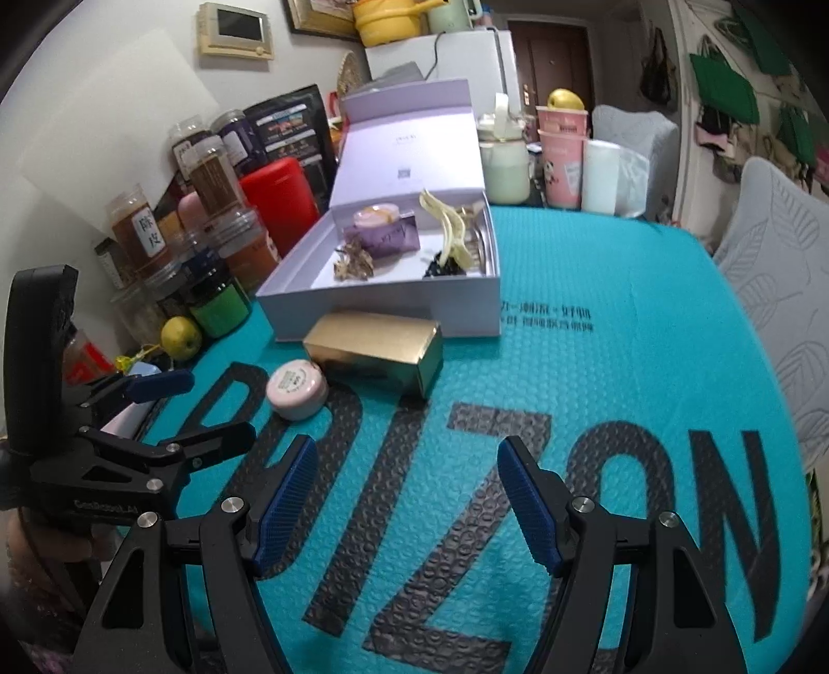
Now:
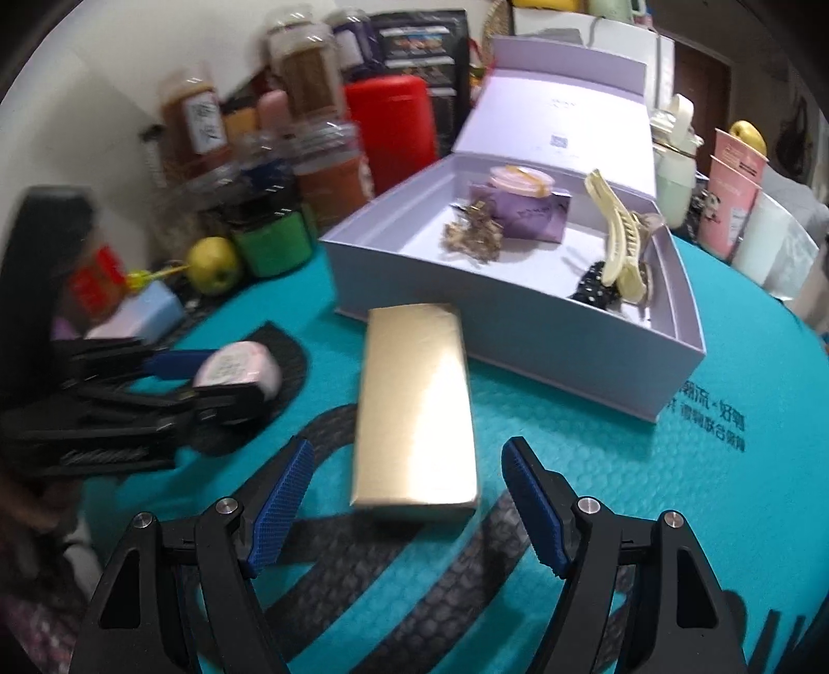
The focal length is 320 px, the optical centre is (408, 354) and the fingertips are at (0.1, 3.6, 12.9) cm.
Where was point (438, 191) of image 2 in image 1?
[325, 240]
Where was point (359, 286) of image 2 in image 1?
[288, 319]
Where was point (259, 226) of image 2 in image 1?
[208, 301]
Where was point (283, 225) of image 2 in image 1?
[224, 296]
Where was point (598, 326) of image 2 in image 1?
[440, 289]
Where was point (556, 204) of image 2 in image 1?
[405, 223]
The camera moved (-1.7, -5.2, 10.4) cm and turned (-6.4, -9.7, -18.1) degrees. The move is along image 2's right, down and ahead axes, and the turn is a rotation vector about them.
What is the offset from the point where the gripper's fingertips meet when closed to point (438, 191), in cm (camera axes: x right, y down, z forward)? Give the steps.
In image 1: (325, 240)
Lens distortion: too large to triangulate
Depth by eye ≈ 29.1 cm
Right of the camera ≈ 3.1 cm
Down from the camera ≈ -16.3 cm
Offset = (right, down, depth) - fingertips = (3.1, -16.3, 29.1) - (0.1, 3.6, 12.9) = (3.0, -19.9, 16.2) cm
If I closed now, would that point be between the fingertips? no
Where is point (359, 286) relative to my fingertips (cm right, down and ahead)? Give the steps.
In image 1: (288, 319)
Lens distortion: too large to triangulate
Depth by eye ≈ 19.2 cm
Right of the camera = (x - centre x) · depth / focal length = (359 - 408) · 19.2 / 320 = -2.9 cm
Down from the camera = (y - centre y) · depth / focal length = (286 - 354) · 19.2 / 320 = -4.1 cm
Offset = (right, down, depth) - fingertips = (-2.9, -4.1, 19.2) - (0.1, 3.6, 12.9) = (-3.0, -7.7, 6.3) cm
If I closed now, would that point be between the fingertips? no
